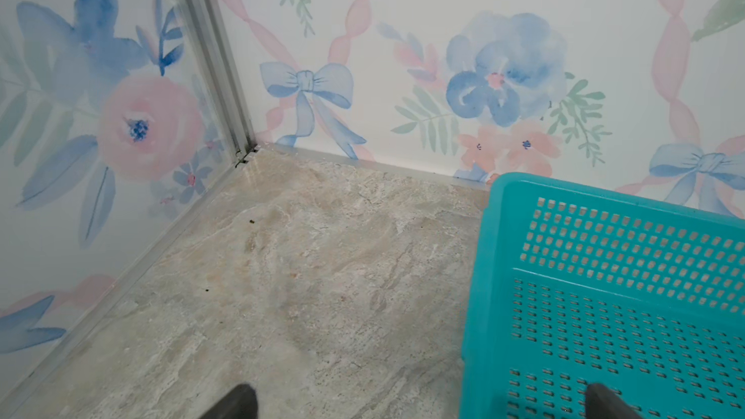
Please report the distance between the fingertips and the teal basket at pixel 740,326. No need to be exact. 43 cm
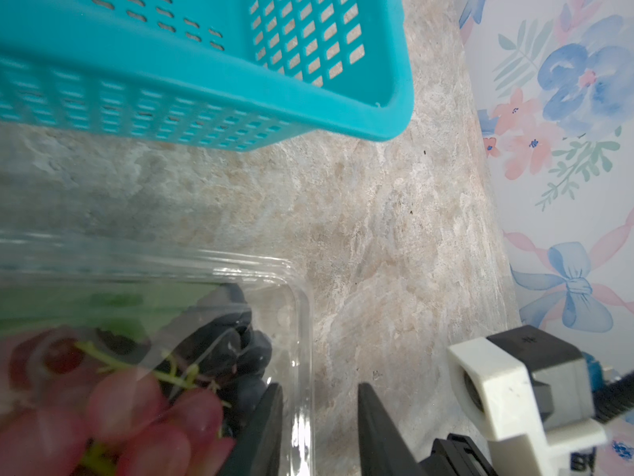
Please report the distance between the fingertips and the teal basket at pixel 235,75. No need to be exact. 10 cm
